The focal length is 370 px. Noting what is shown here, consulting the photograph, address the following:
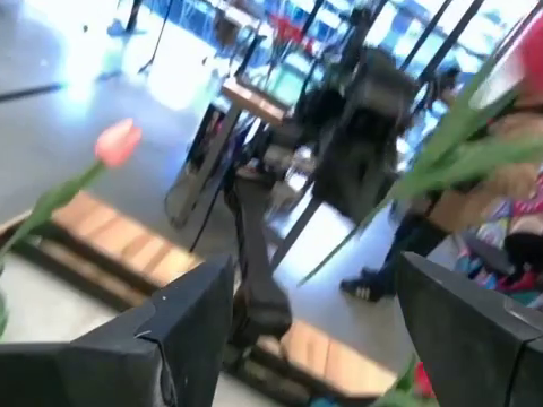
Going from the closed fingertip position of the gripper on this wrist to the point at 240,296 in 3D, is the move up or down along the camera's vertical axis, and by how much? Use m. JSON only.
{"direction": "down", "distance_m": 0.117}

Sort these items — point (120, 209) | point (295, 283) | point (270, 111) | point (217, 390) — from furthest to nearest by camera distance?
point (295, 283)
point (120, 209)
point (270, 111)
point (217, 390)

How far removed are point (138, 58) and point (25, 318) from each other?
372.2 cm

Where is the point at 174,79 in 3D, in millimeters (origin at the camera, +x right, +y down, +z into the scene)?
(-978, -1257, 3747)

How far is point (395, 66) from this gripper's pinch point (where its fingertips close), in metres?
0.34

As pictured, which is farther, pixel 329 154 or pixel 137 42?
pixel 137 42

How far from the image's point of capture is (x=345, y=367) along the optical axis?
678 millimetres

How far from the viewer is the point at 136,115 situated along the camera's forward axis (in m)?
2.82

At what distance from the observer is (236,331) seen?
52.7 centimetres

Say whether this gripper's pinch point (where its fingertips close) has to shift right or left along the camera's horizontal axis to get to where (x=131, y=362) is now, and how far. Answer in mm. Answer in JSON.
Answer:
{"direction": "left", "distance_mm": 32}

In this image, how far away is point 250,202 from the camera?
0.66 metres

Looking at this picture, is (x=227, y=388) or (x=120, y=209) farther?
(x=120, y=209)

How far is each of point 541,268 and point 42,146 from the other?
117.99 inches

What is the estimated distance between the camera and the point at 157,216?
2041 mm

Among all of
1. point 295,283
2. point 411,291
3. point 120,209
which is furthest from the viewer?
point 295,283

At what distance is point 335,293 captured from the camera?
2.28 meters

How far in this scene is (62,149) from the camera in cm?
211.6

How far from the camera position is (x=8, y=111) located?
2161 millimetres

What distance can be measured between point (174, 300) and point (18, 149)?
2318 millimetres

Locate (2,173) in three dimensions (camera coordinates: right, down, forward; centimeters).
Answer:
(-128.8, -14.4, 178.0)

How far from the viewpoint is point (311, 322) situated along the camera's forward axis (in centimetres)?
198.1

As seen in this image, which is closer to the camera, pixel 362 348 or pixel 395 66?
pixel 395 66

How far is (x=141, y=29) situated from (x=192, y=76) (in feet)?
2.82

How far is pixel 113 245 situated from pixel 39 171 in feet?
5.16

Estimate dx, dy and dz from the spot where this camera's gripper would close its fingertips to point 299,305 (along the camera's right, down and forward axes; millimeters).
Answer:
(144, 554, 1936)

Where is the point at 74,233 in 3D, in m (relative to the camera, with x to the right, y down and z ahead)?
(-0.325, 0.049, 0.610)

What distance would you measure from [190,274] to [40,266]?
572 mm
